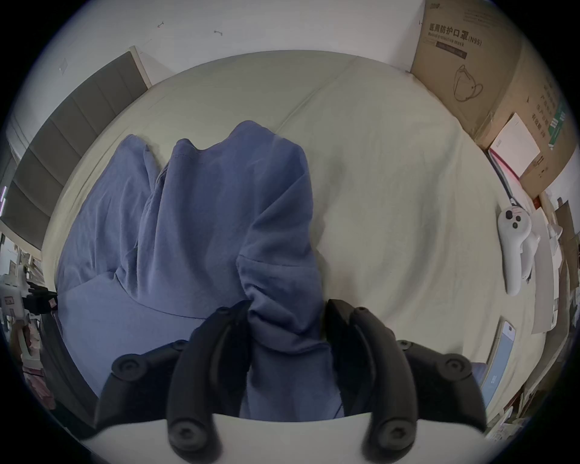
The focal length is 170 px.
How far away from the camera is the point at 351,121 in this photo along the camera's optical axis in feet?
0.581

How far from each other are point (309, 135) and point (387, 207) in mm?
109

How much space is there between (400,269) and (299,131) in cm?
16.6

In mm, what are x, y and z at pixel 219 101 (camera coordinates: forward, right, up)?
(220, -119, 221)

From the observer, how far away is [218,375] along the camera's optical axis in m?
0.061

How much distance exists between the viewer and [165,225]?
164 mm

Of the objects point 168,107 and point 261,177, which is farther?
point 168,107

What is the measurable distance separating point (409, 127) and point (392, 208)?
0.559 feet

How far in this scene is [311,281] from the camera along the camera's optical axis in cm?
13.9

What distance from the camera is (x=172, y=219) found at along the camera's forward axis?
165 mm

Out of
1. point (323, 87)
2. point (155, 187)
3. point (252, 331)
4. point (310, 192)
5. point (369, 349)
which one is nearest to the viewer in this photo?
point (369, 349)

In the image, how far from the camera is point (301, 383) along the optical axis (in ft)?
0.342

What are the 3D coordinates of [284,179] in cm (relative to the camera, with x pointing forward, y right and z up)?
(17.1, -0.6, 5.4)

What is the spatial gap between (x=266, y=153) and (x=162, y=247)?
0.534 ft

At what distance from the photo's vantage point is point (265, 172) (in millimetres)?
175

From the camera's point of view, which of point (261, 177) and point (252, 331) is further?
point (261, 177)

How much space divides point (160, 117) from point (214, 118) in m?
0.182

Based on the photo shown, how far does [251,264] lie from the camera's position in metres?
0.144

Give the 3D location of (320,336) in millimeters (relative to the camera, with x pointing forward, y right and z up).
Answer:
(135, 28, -93)

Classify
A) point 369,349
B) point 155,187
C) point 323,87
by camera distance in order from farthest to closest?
point 323,87, point 155,187, point 369,349

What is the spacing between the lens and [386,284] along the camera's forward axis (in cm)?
10.4

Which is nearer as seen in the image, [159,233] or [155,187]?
[159,233]

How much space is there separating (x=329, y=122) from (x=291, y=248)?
156 millimetres
